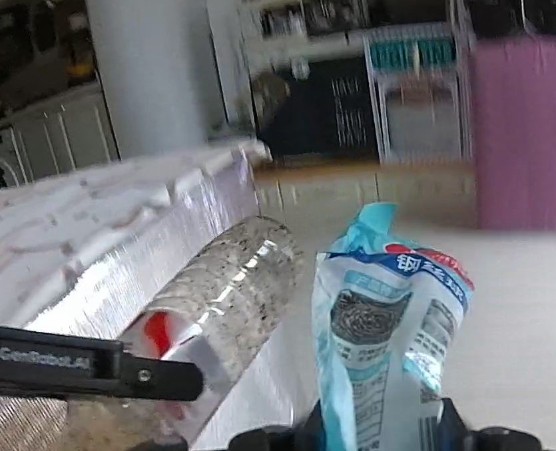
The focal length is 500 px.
Give me the depth of the spot at pixel (x=337, y=429). Measure in mm.
roughly 107 mm
Let me know the depth of the cartoon cloth at (x=78, y=217). Measure in mm.
roughly 581 mm
depth from camera for the spot at pixel (x=281, y=382)
Measure in mm.
roughly 753 mm
camera to the spot at pixel (x=340, y=110) distance pls
Measure in mm.
roughly 2185 mm
I'm trying to tell which is farther from the camera, the spot at pixel (x=294, y=100) or the spot at pixel (x=210, y=366).
the spot at pixel (x=294, y=100)
Which lies at a shorter distance from the camera: the spot at pixel (x=297, y=86) or the spot at pixel (x=73, y=289)?
the spot at pixel (x=73, y=289)
Could you work out the distance between the cartoon cloth at (x=78, y=217) and the spot at pixel (x=73, y=289)? Measure in mm.
roughly 204 mm
